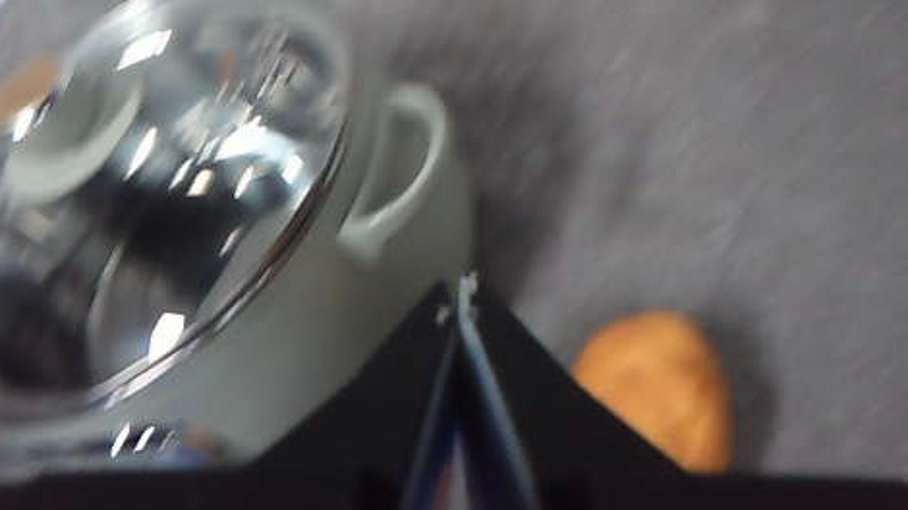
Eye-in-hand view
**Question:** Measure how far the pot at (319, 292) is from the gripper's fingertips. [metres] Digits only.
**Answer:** 0.207

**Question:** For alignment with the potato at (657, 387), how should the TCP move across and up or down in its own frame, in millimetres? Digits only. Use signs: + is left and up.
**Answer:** [-73, -129]

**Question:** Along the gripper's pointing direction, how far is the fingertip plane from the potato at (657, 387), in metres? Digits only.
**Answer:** 0.148

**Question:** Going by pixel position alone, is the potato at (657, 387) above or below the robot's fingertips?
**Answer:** below

